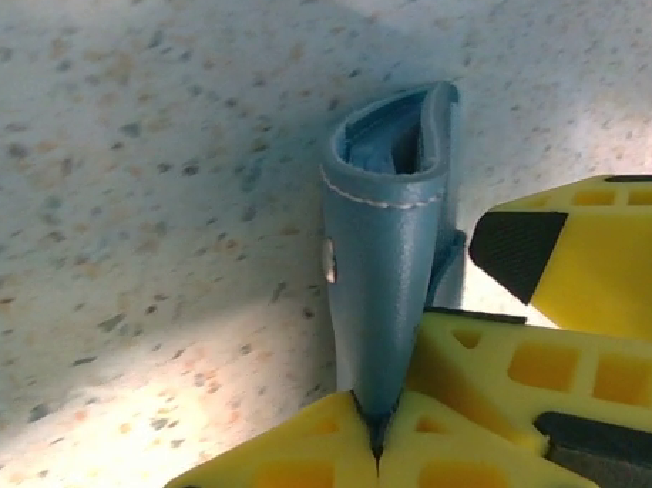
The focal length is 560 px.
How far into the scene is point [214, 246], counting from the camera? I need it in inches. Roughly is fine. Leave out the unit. 4
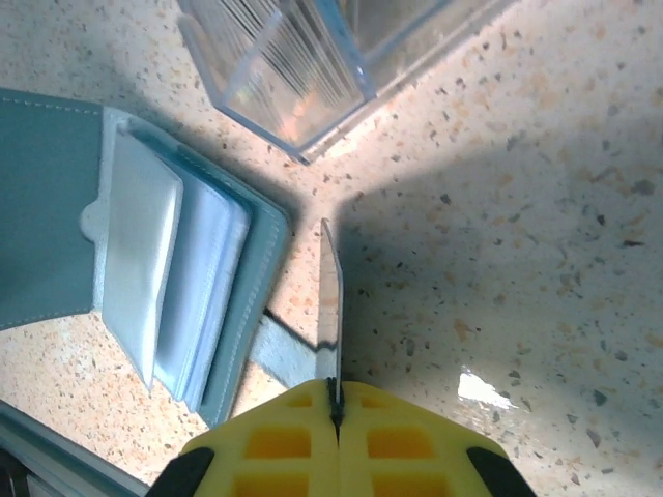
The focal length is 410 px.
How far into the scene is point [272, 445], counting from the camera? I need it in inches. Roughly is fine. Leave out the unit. 3
